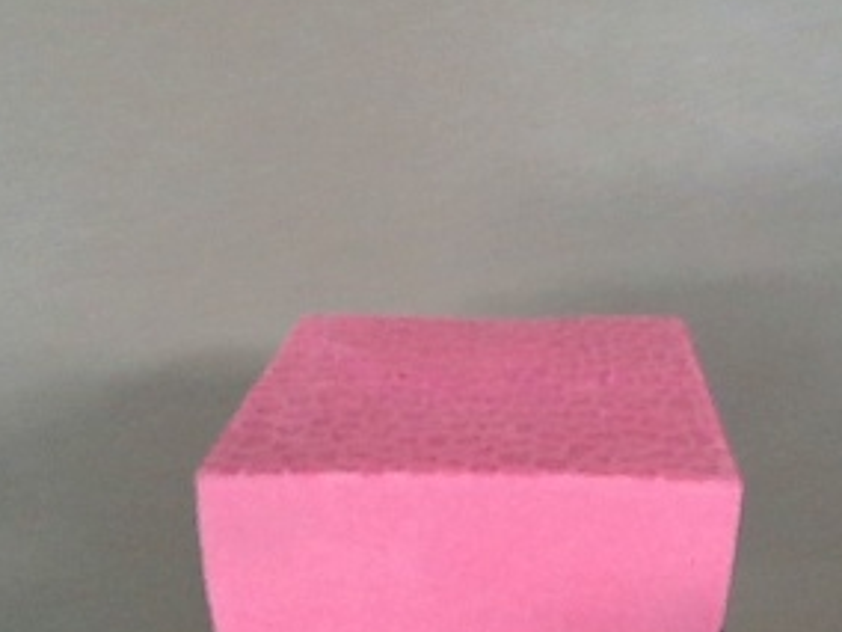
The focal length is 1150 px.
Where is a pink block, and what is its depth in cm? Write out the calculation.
Location: (466, 520)
Edge pixels: (211, 609), (721, 609)
Span in pixels = 721 − 211 = 510 px
True span ≈ 5.7 cm
Distance = focal length × true span ÷ span in pixels = 1150 × 5.7 ÷ 510 = 12.9 cm
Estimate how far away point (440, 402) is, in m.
0.141
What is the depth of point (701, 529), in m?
0.125
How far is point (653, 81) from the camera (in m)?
0.266
